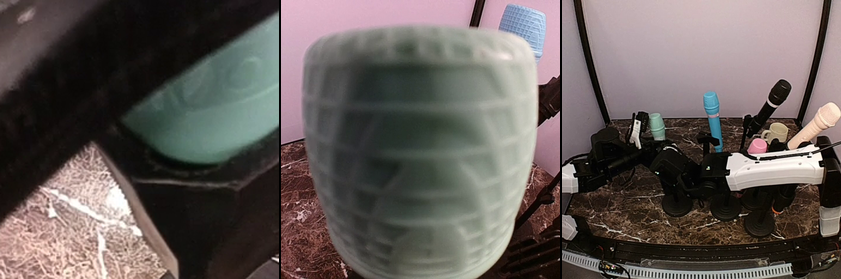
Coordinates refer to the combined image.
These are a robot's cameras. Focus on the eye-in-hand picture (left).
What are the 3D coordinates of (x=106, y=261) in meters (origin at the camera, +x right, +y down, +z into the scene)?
(-0.024, 0.083, 0.272)

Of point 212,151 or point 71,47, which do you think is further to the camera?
point 212,151

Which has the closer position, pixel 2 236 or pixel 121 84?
pixel 121 84

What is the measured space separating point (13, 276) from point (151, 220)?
0.25 metres

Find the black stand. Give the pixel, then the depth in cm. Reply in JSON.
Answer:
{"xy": [206, 189], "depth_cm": 5.8}

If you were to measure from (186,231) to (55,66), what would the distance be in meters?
0.04

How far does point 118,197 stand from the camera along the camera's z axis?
28.9 centimetres

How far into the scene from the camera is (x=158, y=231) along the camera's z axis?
0.07 m

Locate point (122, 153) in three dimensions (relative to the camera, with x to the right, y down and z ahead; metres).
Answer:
(-0.003, 0.002, 0.063)

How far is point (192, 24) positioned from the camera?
0.03 metres

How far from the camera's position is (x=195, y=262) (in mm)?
69

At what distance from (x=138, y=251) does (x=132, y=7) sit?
257mm

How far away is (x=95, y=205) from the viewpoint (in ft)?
0.96

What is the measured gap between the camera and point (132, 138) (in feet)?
0.21

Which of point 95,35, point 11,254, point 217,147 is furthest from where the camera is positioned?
point 11,254

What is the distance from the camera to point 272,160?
0.06 m

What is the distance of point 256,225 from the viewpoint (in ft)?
0.23

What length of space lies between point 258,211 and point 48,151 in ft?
0.14
